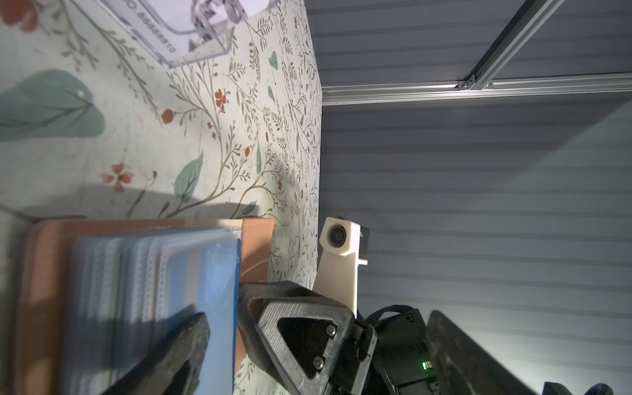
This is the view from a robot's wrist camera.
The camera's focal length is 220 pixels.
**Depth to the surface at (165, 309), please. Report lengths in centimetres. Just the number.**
7.9

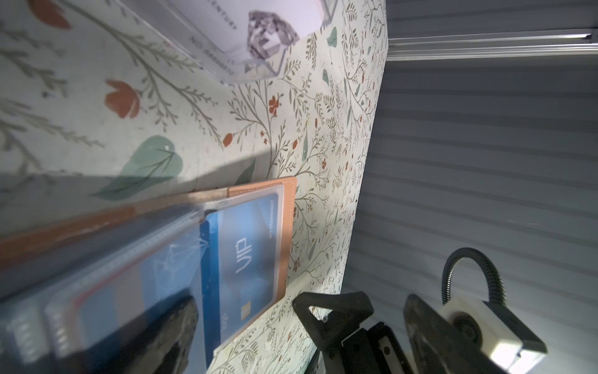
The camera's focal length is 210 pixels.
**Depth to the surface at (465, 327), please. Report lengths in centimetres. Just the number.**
13.5

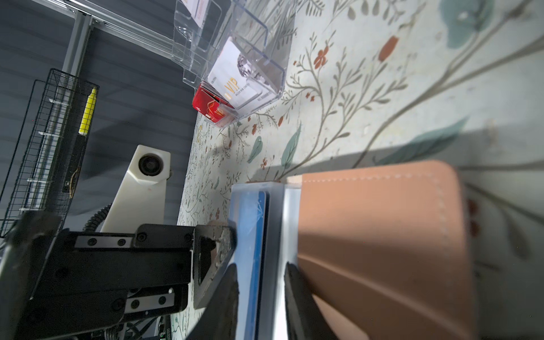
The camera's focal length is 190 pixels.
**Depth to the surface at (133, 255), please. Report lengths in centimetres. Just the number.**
16.0

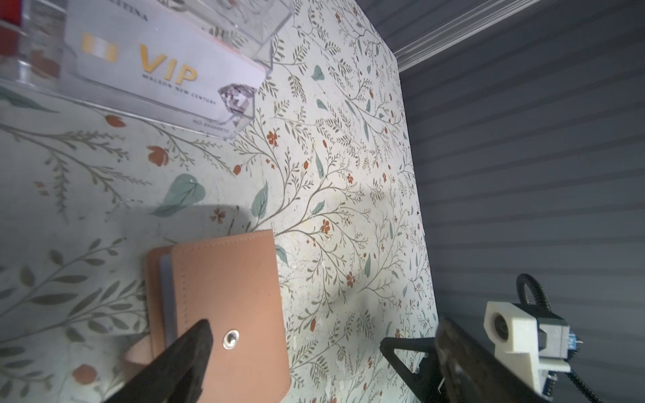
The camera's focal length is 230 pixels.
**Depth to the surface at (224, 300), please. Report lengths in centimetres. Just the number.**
12.5

